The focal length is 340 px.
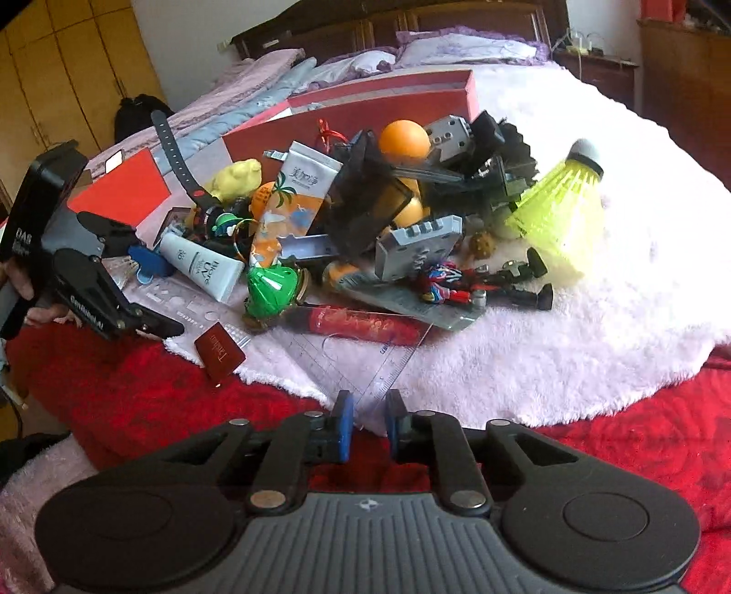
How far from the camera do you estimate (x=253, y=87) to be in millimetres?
1234

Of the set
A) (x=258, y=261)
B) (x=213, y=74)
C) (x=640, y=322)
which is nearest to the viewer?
(x=640, y=322)

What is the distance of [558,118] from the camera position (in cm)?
41.8

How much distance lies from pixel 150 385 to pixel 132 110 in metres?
2.761

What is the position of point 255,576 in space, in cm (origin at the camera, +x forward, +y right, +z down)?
(3.5, -1.6, 3.6)

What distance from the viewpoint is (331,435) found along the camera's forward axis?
0.095 metres

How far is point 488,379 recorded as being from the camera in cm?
15.4

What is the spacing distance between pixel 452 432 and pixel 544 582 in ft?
0.175

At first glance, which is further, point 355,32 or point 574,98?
point 355,32

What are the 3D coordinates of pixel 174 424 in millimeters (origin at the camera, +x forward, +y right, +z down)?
(175, -118, 64)

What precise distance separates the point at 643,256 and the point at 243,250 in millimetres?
311

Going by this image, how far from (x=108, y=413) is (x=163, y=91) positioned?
3.101 meters

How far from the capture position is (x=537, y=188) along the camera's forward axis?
0.176 meters

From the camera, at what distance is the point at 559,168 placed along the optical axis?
0.562 ft

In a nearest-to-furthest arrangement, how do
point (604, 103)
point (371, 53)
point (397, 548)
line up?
point (397, 548), point (604, 103), point (371, 53)

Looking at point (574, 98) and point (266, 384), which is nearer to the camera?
point (266, 384)

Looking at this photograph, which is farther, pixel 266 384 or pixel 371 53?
pixel 371 53

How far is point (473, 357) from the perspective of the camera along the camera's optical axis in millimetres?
165

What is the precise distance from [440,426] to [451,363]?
78 mm

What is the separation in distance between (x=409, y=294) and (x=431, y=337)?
0.103 ft

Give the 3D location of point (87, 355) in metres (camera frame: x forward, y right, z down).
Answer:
(0.252, -0.280, 0.037)

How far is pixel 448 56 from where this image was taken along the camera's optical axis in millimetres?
1178

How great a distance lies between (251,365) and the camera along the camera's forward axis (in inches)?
7.67
